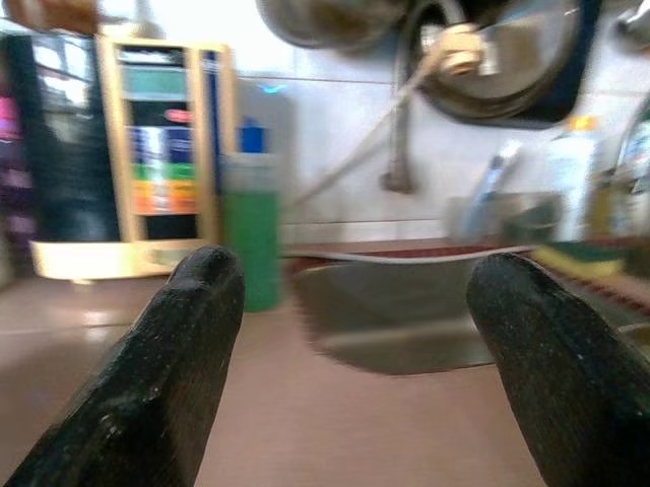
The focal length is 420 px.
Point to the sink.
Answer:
[406, 325]

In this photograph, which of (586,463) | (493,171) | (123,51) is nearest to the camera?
(586,463)

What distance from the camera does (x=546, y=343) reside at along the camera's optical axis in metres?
0.072

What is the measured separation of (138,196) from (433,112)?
50.3cm

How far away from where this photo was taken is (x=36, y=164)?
0.455m

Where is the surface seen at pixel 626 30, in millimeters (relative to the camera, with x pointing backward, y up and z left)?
(-755, 385, -547)

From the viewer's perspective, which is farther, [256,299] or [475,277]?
[256,299]

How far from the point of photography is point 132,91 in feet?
1.456

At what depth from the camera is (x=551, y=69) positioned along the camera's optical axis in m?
0.659

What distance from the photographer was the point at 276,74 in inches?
25.61

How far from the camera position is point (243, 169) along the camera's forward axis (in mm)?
420

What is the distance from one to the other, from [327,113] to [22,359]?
1.718 ft

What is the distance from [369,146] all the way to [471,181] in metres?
0.217

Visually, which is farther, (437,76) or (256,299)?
(437,76)

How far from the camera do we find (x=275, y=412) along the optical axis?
303 mm

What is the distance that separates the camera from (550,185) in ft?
2.480

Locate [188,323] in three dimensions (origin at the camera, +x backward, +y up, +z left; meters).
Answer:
(-0.069, -0.014, 0.024)

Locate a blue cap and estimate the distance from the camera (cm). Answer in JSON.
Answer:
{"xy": [252, 138], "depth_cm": 42.5}

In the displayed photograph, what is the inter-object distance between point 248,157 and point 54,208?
24.3 centimetres
